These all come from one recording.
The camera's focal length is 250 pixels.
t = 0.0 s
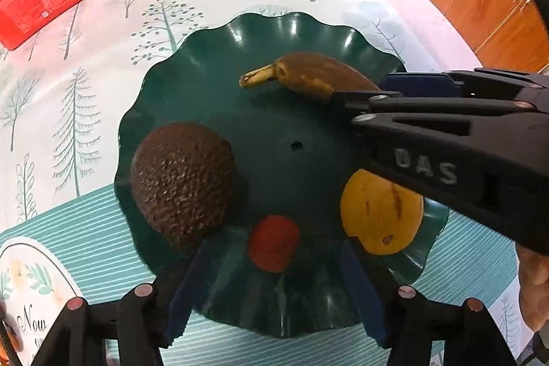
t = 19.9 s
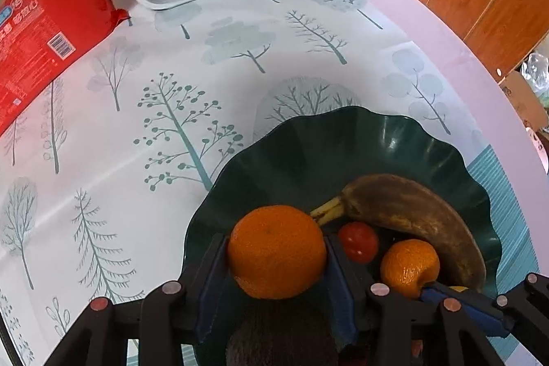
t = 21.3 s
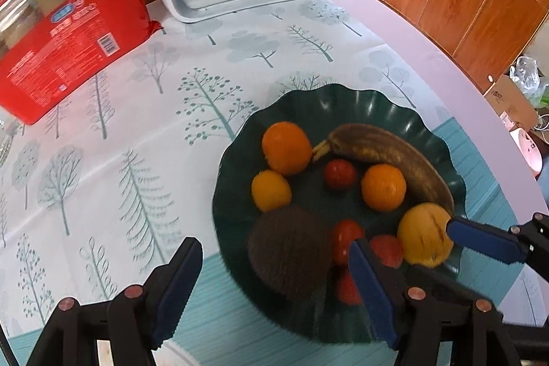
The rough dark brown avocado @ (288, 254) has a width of 6.1 cm.
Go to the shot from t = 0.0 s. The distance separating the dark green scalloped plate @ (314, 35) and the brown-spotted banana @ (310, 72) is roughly 5.6 cm.
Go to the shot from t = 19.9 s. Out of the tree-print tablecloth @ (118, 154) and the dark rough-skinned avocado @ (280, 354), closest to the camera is the dark rough-skinned avocado.
